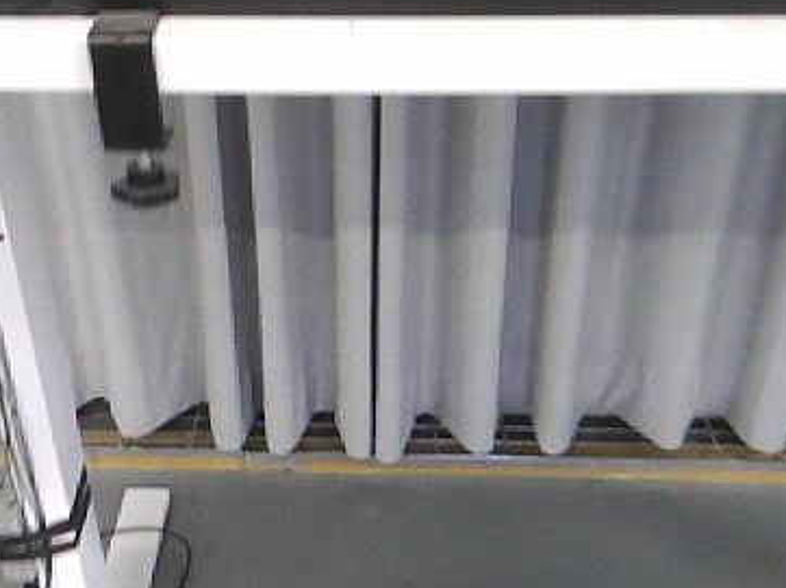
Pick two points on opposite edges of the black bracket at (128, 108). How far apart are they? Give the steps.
Physical size: about 2.9 cm
Endpoints: (99, 112), (160, 104)
Size in the image = sqrt((160 - 99)^2 + (112 - 104)^2) = 62 px
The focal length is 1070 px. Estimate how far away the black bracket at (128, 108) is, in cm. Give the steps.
Depth = focal length * physical size / size in the image = 1070 * 2.9 / 62 = 50.0 cm
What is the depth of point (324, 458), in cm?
155.2
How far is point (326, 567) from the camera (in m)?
1.400
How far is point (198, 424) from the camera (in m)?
1.613
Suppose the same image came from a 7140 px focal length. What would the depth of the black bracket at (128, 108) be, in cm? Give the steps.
Depth = focal length * physical size / size in the image = 7140 * 2.9 / 62 = 334.0 cm
